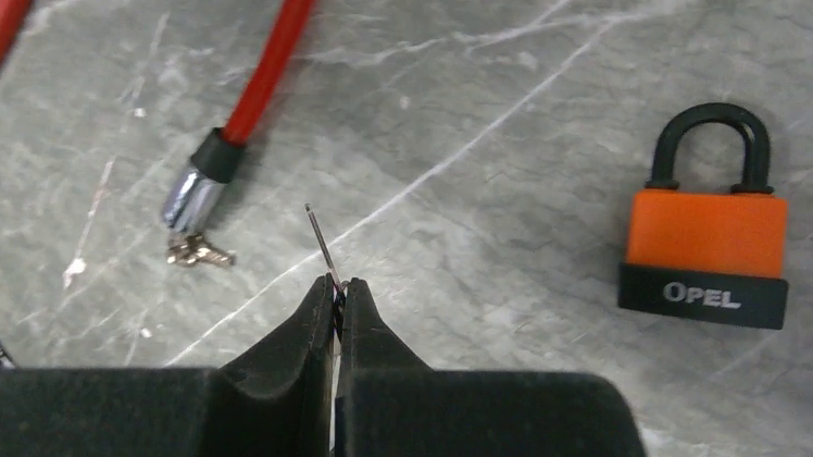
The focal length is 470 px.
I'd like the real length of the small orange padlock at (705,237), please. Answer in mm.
Approximately 72 millimeters.
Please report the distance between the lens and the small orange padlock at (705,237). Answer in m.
0.151 meters or so.
